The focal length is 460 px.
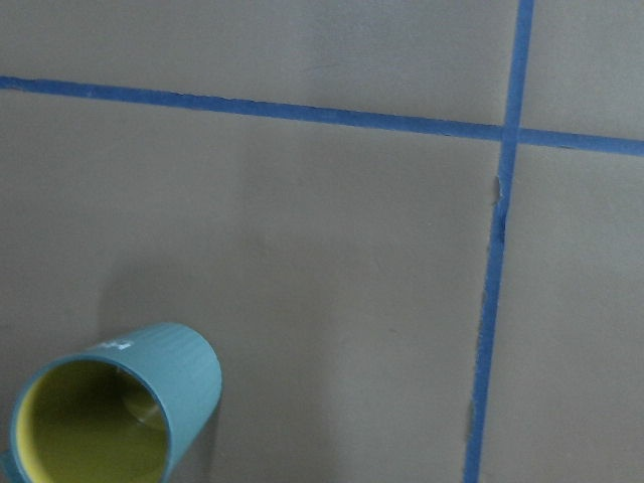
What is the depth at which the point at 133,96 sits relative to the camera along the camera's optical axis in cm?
32.0

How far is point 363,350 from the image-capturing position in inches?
12.48

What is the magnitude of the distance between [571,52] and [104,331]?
0.37 m

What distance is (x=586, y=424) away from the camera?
311 millimetres

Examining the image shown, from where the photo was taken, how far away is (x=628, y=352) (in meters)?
0.31

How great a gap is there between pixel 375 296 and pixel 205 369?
0.12 metres

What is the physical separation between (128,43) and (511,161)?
0.27m

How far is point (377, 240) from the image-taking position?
31.4 centimetres

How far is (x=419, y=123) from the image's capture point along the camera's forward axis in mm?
311

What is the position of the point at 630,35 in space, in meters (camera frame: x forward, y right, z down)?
(0.303, 0.203, -0.134)

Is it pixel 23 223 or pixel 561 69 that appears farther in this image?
pixel 23 223

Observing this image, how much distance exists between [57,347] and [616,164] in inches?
15.76

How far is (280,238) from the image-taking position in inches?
12.50

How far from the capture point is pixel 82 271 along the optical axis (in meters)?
0.33

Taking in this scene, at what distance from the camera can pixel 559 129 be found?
307mm

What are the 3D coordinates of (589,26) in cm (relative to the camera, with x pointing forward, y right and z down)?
(30.4, 17.6, -14.1)

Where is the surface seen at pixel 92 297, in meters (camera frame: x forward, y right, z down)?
(0.324, -0.161, 0.040)

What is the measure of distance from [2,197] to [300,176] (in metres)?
0.21

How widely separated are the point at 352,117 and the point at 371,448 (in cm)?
22.6
